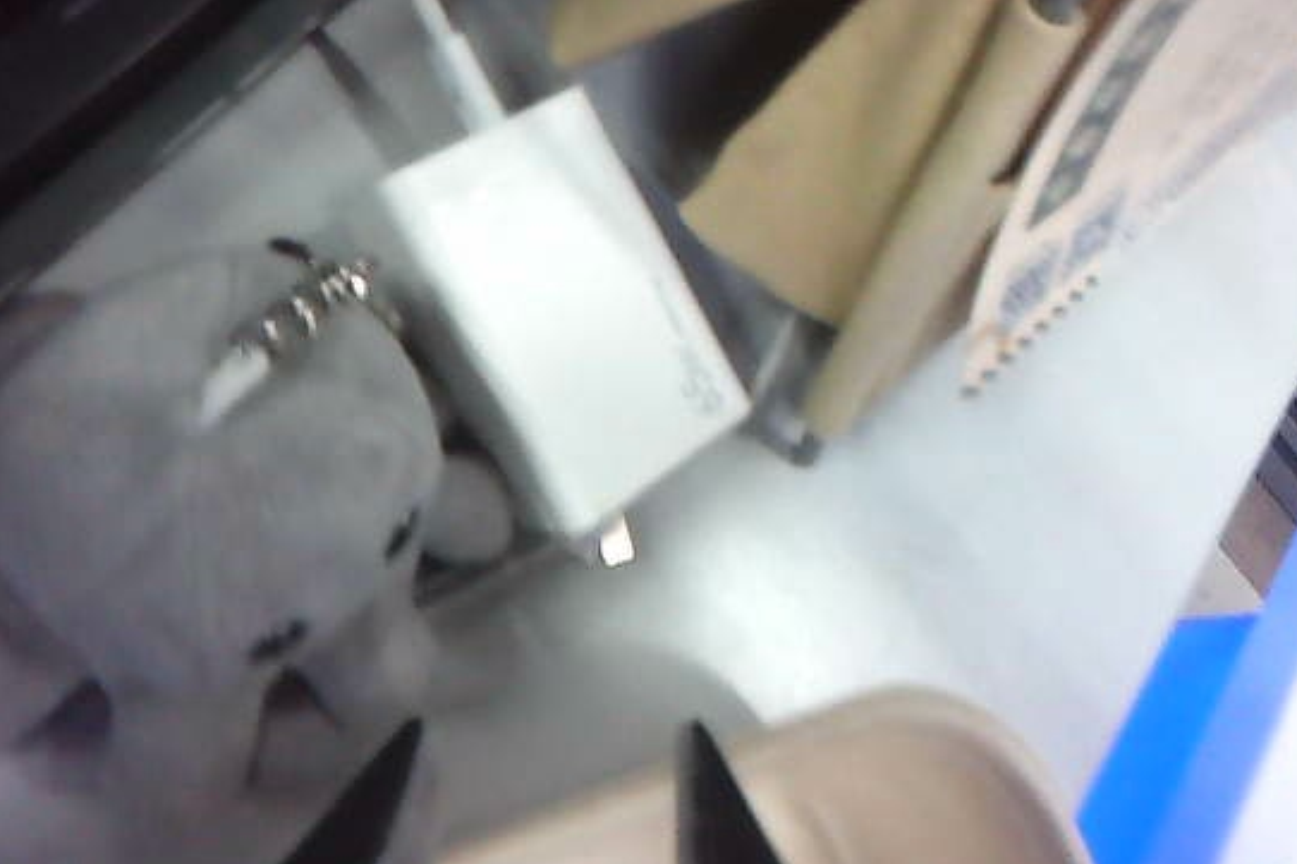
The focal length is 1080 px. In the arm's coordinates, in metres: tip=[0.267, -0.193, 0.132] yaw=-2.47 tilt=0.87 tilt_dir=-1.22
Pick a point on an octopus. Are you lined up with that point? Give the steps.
Octopus: pixel (190, 494)
Where the gripper would land if lowered vertically: (410, 695)
Error right in the image ≈ -0.033 m
Error up in the image ≈ 0.024 m
Image right, in the arm's axes = (cos(yaw), sin(yaw)) = (cos(-2.47), sin(-2.47)) = (-0.783, -0.622)
Image up, in the arm's axes = (-sin(yaw), cos(yaw)) = (0.622, -0.783)
Move = error right × image right + error up × image up = -0.033 × (-0.783, -0.622) + 0.024 × (0.622, -0.783) = (0.041, 0.002) m
New position = tip + move = (0.267, -0.193) + (0.041, 0.002) = (0.308, -0.191) m
Length of the move = √(0.041² + 0.002²) = 0.041 m
Lined up (within 0.02 m)? 0.041 ≥ 0.02, so no
